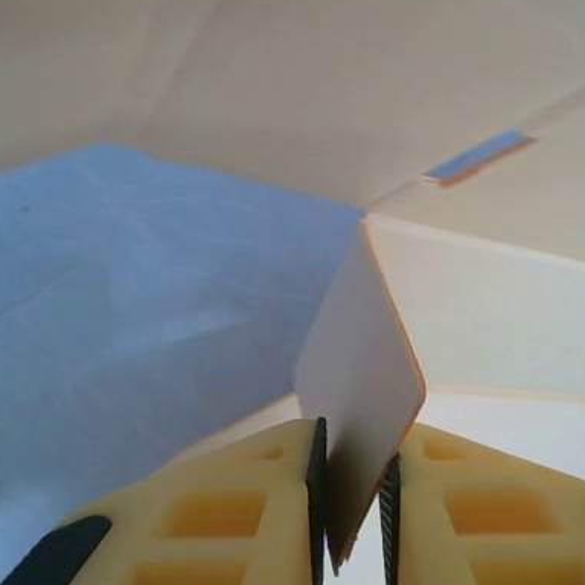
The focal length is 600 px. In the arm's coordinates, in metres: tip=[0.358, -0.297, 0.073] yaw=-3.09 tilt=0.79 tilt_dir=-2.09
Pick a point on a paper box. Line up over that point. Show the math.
Paper box: pixel (524, 311)
Going straight down, the gripper lands at: (352, 452)
Offset right in the picture: about 0.060 m
Offset up in the picture: about 0.023 m
Picture right, in the arm's axes = (cos(yaw), sin(yaw)) = (cos(-3.09), sin(-3.09)) = (-0.999, -0.052)
Picture up, in the arm's axes = (-sin(yaw), cos(yaw)) = (0.052, -0.999)
Move = offset right * picture right + offset up * picture up = 0.060 * (-0.999, -0.052) + 0.023 * (0.052, -0.999) = (-0.059, -0.026) m
New position = tip + move = (0.358, -0.297) + (-0.059, -0.026) = (0.299, -0.323) m
Distance to move = sqrt((-0.059)^2 + (-0.026)^2) = 0.064 m
Already lined up (within 0.02 m)? 0.064 >= 0.02, so no
